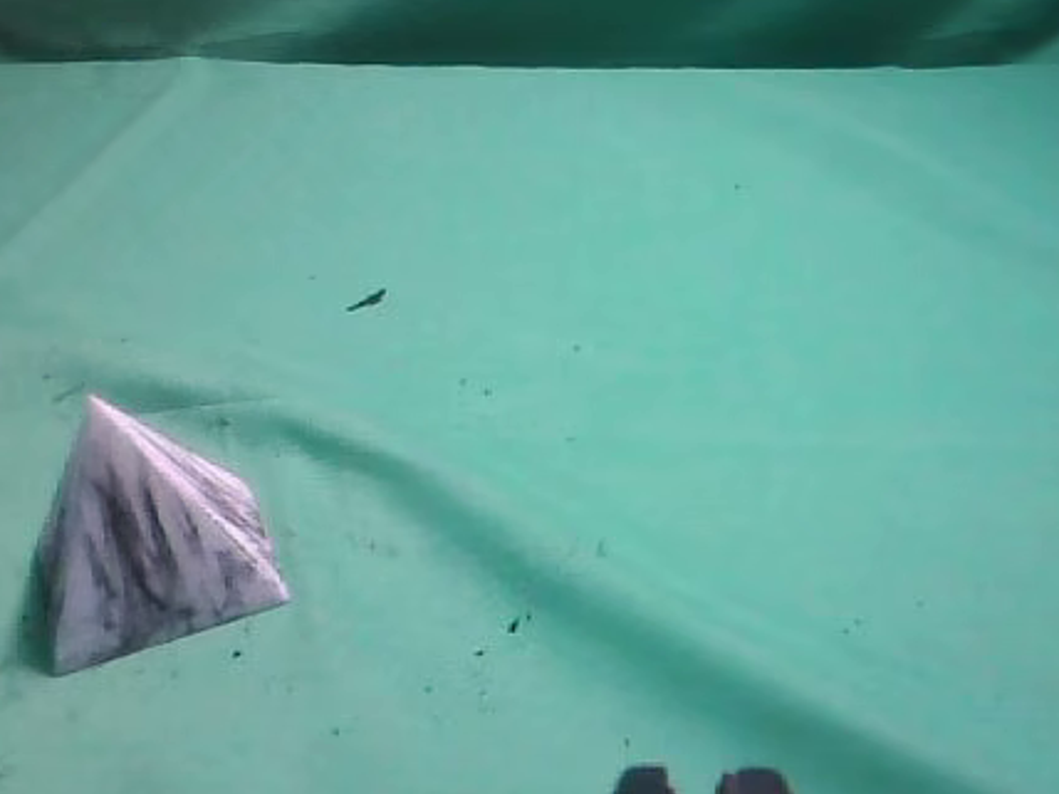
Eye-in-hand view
* **the pyramid near [154, 555] real width:** 6 centimeters
* **the pyramid near [154, 555] depth:** 31 centimeters
